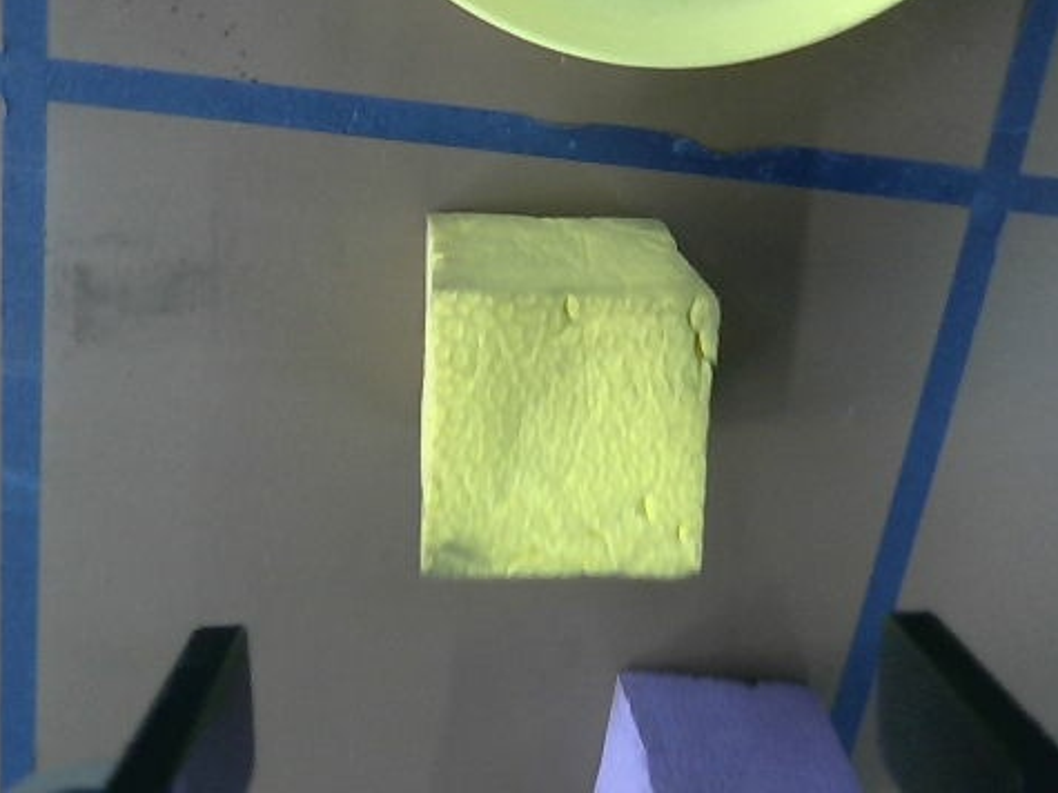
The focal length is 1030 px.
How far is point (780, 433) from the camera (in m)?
0.275
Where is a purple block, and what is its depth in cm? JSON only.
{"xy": [684, 736], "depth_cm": 27.1}
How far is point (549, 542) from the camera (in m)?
0.207
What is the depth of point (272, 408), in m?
0.264
